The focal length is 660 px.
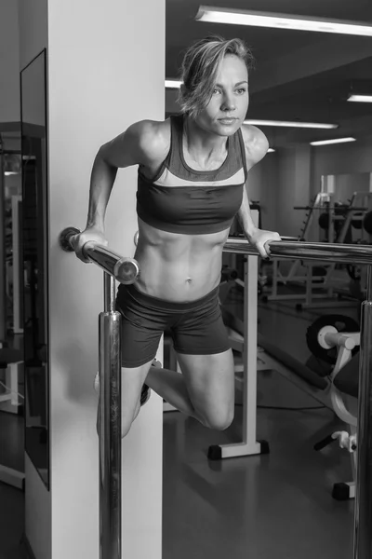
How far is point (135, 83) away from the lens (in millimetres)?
2271

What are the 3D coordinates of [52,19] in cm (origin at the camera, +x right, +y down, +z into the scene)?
(-43, -84, 212)

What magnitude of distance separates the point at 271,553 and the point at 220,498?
1.88 ft

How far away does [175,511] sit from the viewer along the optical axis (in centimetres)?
318

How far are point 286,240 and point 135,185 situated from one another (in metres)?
0.75

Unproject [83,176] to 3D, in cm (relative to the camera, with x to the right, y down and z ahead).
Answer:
(-35, -35, 226)

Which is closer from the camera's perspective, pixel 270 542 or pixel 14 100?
pixel 270 542

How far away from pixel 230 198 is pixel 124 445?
1092mm

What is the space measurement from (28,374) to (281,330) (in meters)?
5.50

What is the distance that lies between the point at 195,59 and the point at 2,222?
463 centimetres

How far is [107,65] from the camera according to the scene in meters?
2.22

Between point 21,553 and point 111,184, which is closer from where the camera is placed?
point 111,184

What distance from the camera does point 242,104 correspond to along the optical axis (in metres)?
1.59

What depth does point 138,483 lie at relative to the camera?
2406mm

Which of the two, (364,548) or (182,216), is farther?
(182,216)

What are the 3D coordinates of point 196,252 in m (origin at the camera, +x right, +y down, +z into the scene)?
(0.03, -0.07, 1.76)

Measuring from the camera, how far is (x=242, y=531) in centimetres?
297

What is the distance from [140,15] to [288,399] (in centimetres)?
356

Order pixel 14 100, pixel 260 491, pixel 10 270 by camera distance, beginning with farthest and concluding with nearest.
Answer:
pixel 10 270, pixel 14 100, pixel 260 491

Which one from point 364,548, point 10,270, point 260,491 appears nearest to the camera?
point 364,548

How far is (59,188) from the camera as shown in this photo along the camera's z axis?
2.23m

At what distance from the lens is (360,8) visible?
7477 mm

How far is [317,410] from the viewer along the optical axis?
192 inches
